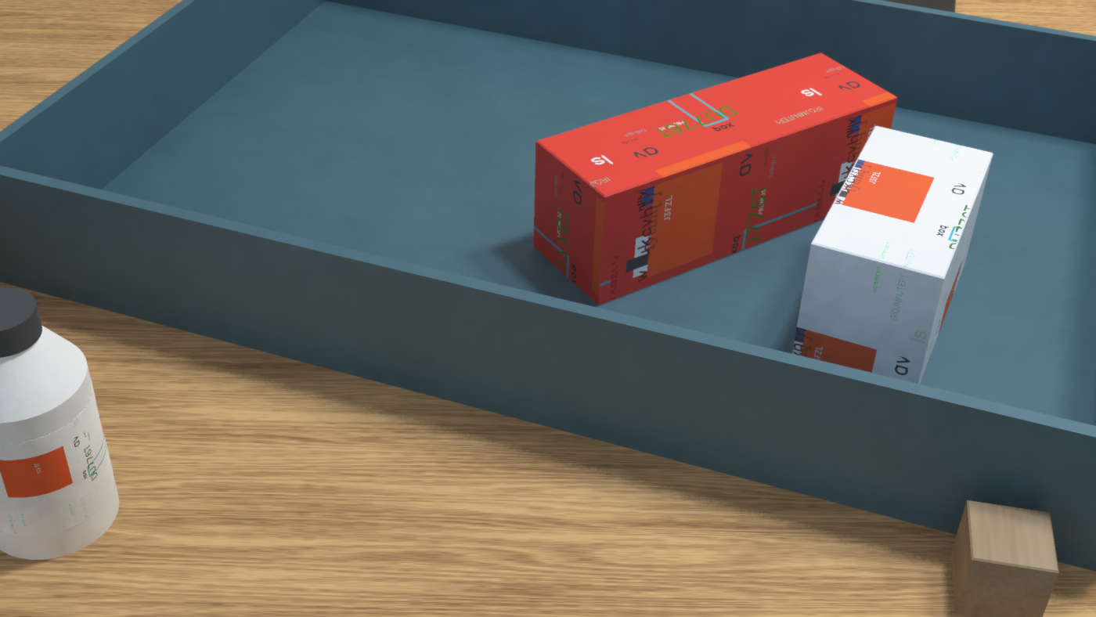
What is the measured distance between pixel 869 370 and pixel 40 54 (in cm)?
63.8

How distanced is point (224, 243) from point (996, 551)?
391 millimetres

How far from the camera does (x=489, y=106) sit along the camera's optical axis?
924mm

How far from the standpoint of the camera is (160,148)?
2.854ft

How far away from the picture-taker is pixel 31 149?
2.489 feet

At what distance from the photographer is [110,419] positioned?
2.197 ft

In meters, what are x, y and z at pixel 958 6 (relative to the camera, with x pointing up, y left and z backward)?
(0.240, -0.327, -1.077)

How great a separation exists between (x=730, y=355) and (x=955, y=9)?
586 millimetres

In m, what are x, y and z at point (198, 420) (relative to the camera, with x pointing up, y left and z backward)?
(-0.055, 0.173, -0.671)

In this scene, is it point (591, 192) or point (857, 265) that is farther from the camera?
point (591, 192)

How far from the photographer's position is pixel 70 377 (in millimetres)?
564

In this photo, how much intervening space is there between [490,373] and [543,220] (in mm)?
135

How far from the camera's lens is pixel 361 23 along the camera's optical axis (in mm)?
1020

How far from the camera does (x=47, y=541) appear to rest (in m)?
0.590

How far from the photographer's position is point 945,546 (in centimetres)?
61.5

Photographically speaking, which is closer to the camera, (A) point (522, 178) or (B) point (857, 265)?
(B) point (857, 265)

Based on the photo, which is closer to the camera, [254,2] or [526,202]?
[526,202]
